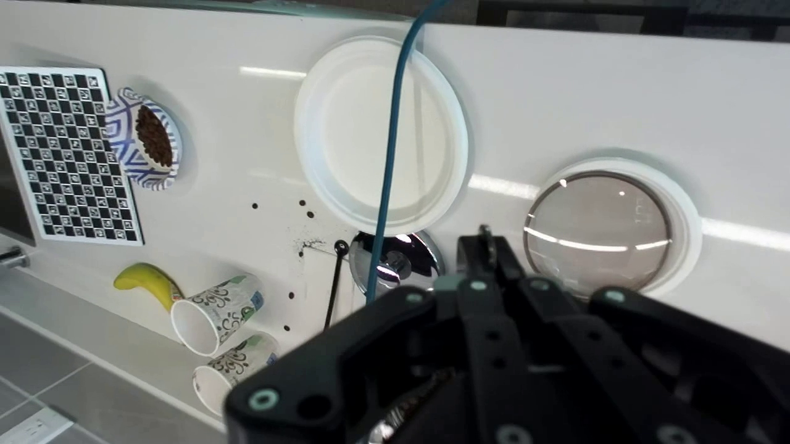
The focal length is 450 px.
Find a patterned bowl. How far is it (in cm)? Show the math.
Position in the image: (155, 176)
Endpoints: (118, 90), (170, 185)
Size in pixels = √((170 − 118)² + (185 − 90)²) = 108 px
Actual size ≈ 15.7 cm
Depth = focal length × actual size ÷ size in pixels = 450 × 15.7 ÷ 108 = 65.4 cm
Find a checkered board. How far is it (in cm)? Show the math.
Position in the image: (53, 97)
Endpoints: (43, 68), (85, 242)
Size in pixels = √((85 − 43)² + (242 − 68)²) = 179 px
Actual size ≈ 30.3 cm
Depth = focal length × actual size ÷ size in pixels = 450 × 30.3 ÷ 179 = 76.2 cm
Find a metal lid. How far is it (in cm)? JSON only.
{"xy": [410, 263], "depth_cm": 55.3}
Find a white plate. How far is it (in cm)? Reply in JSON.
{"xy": [341, 125], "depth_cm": 54.6}
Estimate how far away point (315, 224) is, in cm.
62.0
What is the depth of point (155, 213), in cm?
77.6
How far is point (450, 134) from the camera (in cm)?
47.2
